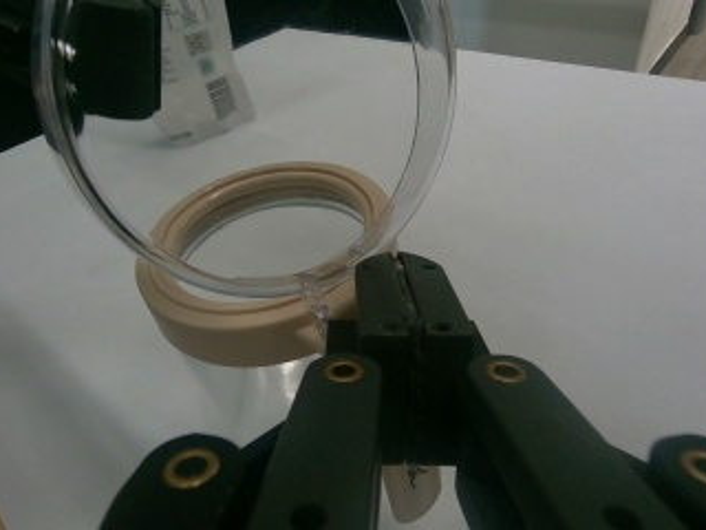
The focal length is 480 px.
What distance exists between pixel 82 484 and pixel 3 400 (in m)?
0.074

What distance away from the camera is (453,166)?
13.08 inches

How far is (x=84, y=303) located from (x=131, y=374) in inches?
2.77

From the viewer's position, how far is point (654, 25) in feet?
4.926

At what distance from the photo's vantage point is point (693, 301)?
22.0cm

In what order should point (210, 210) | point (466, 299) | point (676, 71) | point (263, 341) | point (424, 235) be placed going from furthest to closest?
point (676, 71) → point (424, 235) → point (466, 299) → point (210, 210) → point (263, 341)

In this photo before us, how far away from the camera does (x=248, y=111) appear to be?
1.381ft

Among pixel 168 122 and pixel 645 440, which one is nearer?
pixel 645 440

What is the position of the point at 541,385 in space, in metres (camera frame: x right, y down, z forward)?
(0.026, 0.017, 0.067)

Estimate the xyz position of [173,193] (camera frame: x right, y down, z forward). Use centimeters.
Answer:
(-13.3, -5.3, 35.4)

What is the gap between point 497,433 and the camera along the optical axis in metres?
0.060

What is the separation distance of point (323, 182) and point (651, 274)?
175 mm

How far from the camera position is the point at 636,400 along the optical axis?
7.44 inches

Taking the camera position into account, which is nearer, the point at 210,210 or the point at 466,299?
the point at 210,210

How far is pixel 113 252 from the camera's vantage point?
30.9 cm

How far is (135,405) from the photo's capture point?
0.722 ft

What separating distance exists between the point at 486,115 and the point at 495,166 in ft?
0.248

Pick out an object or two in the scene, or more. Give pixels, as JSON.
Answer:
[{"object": "smooth matt beige ring", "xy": [254, 266]}, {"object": "glossy clear plastic lid", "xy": [252, 144]}]
